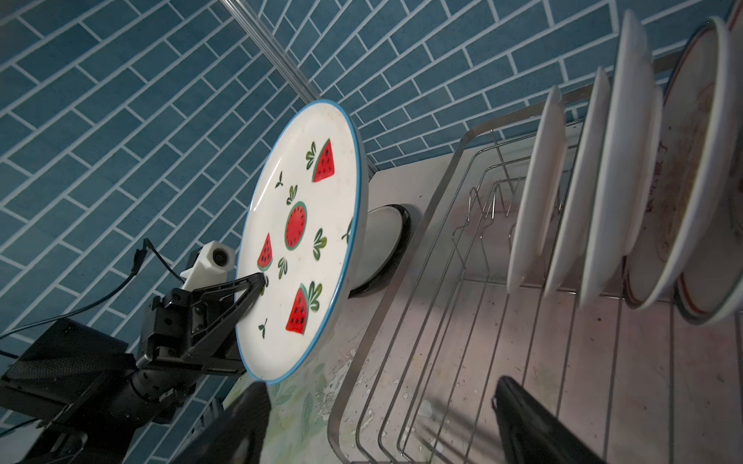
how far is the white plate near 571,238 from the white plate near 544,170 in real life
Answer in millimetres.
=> 50
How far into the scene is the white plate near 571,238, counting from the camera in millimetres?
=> 171
